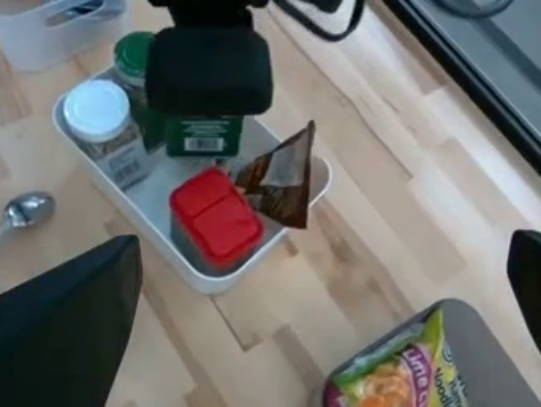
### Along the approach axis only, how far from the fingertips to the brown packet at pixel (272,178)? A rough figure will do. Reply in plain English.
Counting only the direction the gripper points, the brown packet at pixel (272,178) is ahead of the jaw tips by 12 inches.

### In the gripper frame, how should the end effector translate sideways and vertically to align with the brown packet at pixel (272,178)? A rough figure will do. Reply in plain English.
The alignment correction needed for the brown packet at pixel (272,178) in the gripper frame is 1 inch left and 4 inches down.

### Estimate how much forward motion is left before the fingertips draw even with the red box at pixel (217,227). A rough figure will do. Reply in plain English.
Looking down the gripper's axis, the fingertips are behind the red box at pixel (217,227) by 9 inches.

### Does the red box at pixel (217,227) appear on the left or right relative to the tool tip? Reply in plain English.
Relative to my fingers, the red box at pixel (217,227) is on my left.

